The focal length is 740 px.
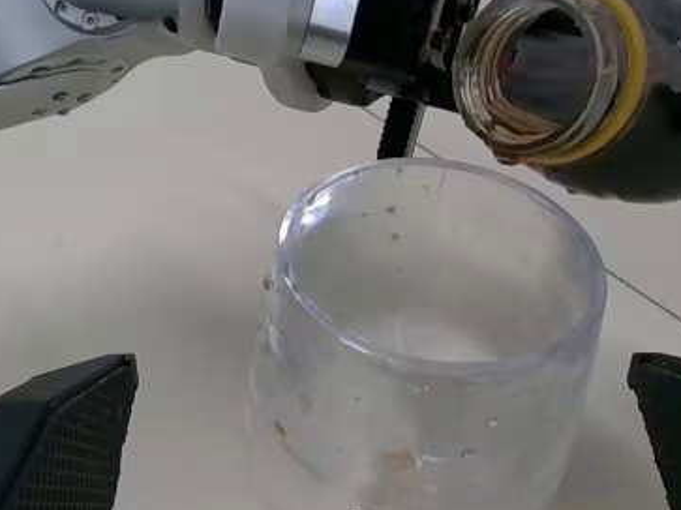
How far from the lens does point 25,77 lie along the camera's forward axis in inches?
9.92

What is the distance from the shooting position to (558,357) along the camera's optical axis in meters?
0.124

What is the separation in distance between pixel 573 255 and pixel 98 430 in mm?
91

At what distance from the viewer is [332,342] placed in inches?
4.98

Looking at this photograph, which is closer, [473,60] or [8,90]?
[473,60]

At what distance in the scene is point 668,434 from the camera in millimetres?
95

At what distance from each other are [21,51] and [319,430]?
0.175 m

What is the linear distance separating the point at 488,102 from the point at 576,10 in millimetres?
24

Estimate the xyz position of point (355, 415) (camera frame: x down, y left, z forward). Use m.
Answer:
(0.029, -0.003, 0.132)

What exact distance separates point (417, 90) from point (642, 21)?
0.090 meters

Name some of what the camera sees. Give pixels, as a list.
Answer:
- wine glass (421, 420)

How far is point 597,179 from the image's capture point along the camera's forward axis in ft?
0.484

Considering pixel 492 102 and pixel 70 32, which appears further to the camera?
pixel 70 32

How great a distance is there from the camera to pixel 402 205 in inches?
6.19

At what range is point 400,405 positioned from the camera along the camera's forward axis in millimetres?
127

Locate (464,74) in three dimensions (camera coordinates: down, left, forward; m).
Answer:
(-0.035, -0.024, 0.147)

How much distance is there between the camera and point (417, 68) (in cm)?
20.0
